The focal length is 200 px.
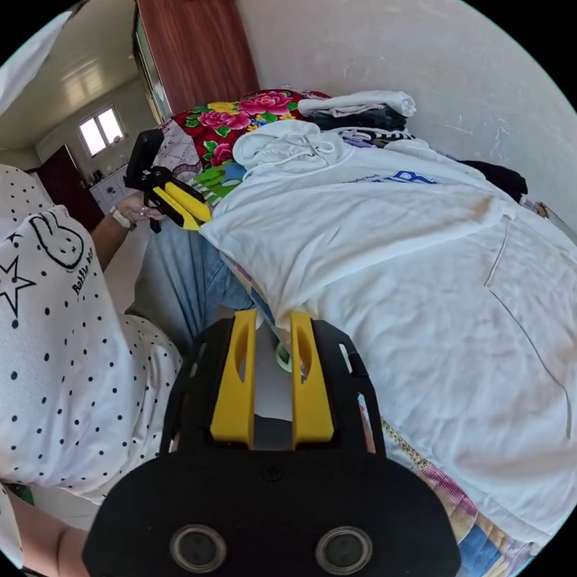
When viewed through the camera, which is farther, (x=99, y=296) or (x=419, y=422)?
(x=99, y=296)

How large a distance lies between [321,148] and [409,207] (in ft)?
1.09

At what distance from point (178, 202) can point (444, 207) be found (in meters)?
0.44

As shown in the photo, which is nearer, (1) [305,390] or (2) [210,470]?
(2) [210,470]

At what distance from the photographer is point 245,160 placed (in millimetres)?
561

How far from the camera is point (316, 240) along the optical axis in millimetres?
237

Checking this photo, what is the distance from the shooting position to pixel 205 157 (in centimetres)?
66.4

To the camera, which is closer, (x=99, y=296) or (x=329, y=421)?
(x=329, y=421)

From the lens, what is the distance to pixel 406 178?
0.39 metres

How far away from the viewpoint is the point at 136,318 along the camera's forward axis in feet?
1.07

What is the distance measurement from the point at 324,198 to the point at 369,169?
0.23 meters

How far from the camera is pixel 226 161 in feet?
2.32

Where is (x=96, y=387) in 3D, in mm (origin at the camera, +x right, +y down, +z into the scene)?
(-221, 107, 153)

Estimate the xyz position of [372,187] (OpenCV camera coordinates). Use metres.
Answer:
(0.147, -0.177, 0.324)

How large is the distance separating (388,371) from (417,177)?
0.46 metres

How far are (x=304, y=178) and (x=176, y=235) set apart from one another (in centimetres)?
33.2

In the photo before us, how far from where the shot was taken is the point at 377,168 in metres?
0.43

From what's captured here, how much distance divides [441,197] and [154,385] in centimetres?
56.7

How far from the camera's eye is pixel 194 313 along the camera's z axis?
46.7 centimetres

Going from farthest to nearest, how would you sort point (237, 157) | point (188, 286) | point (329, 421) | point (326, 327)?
point (237, 157) > point (188, 286) > point (326, 327) > point (329, 421)

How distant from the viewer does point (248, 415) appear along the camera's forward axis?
5.9cm

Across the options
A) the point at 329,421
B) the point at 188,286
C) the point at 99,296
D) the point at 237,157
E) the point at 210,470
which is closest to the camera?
the point at 210,470

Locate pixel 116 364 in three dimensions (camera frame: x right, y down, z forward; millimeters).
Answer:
(-216, 90, 189)
